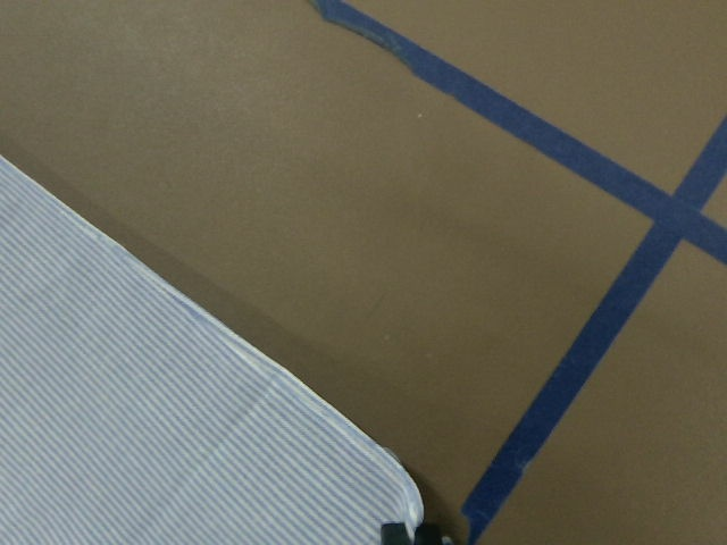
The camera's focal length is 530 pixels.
**Question:** Range to the spot at <336, 506> in metres? Digits only.
**Answer:** 0.172

**Question:** closest to cam between the spot at <94, 191> and the spot at <403, 513>?
**Answer:** spot at <403, 513>

**Question:** what depth is the spot at <433, 234> at
Use metres. Digits only.
**Answer:** 0.183

**Question:** Please verify whether the lens is less than 0.4 meters from the spot at <283, 245>. (yes/no)
**Answer:** yes

**Question:** If I'm looking through this camera, how far away is the spot at <562, 444> in metres? Digits only.
**Answer:** 0.169

**Question:** distance from camera to the spot at <626, 42> in metres? Digits only.
**Answer:** 0.182

